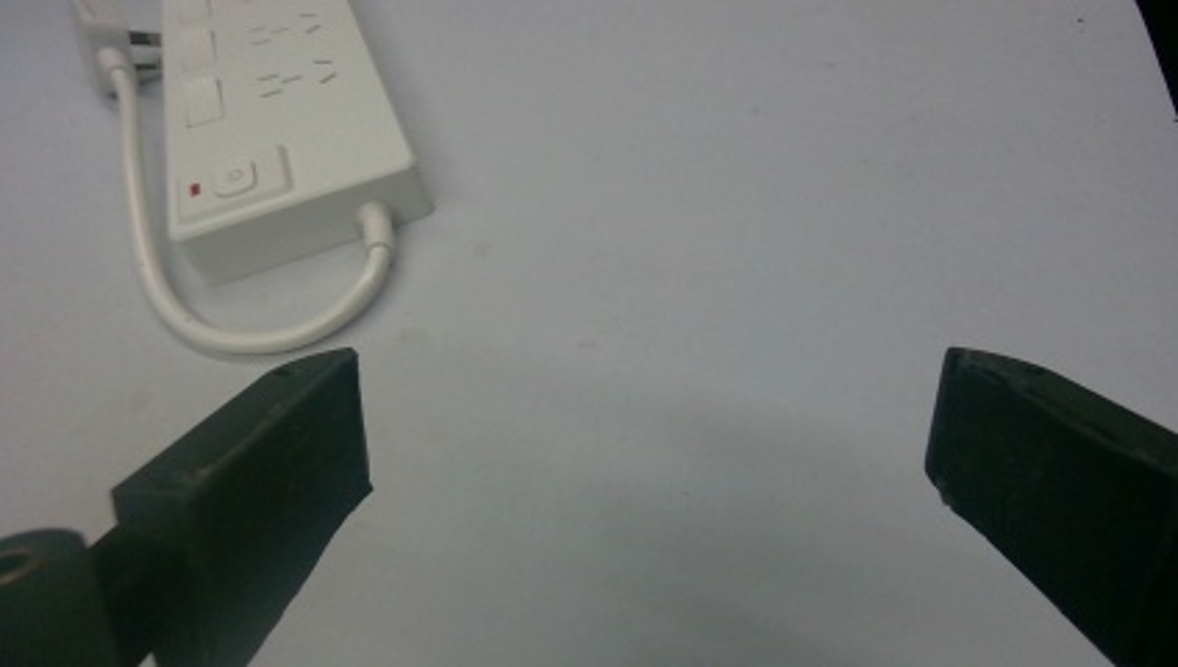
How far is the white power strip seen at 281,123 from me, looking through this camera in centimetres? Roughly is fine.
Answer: From the lens, the white power strip seen at 281,123 is about 23 cm away.
